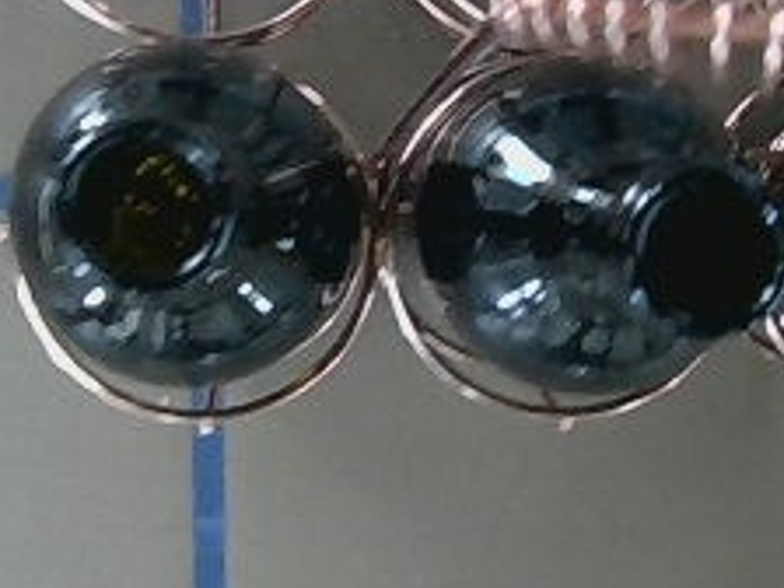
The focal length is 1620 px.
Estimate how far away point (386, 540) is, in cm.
50.4
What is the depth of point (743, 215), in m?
0.238
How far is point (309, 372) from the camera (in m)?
0.461
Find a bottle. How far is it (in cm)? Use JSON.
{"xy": [190, 208], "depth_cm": 23.4}
